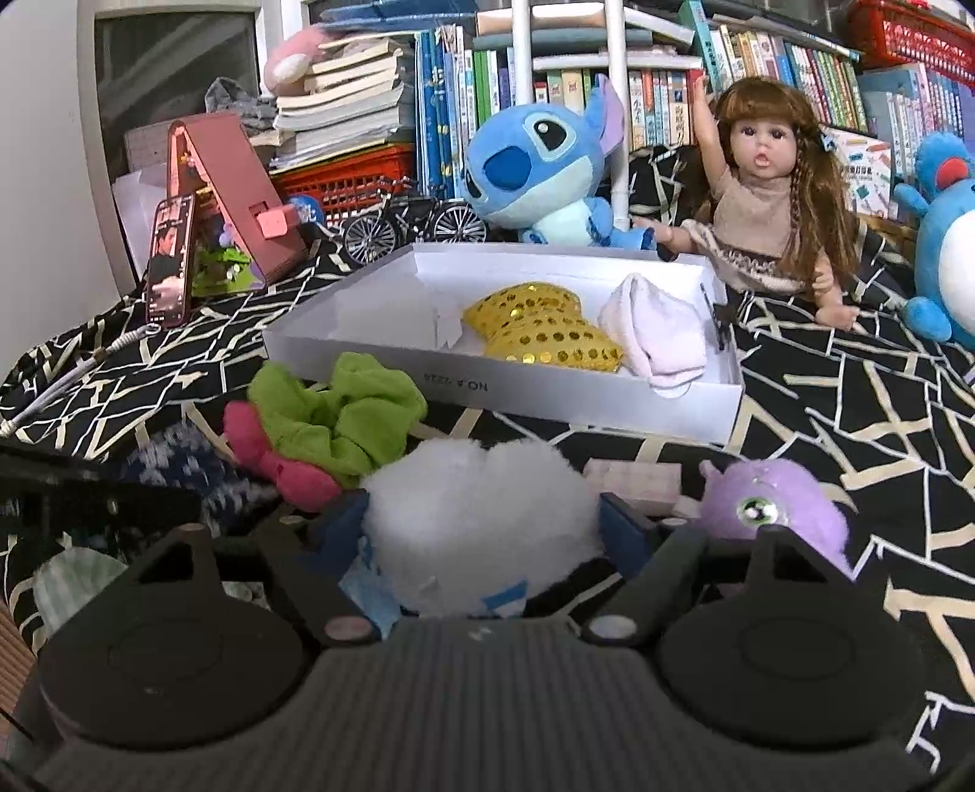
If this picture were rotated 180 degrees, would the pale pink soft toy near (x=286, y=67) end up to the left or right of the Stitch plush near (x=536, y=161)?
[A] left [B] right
[B]
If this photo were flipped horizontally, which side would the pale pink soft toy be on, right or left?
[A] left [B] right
[B]
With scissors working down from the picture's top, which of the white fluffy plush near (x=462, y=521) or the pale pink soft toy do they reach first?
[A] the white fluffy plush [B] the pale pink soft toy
[B]
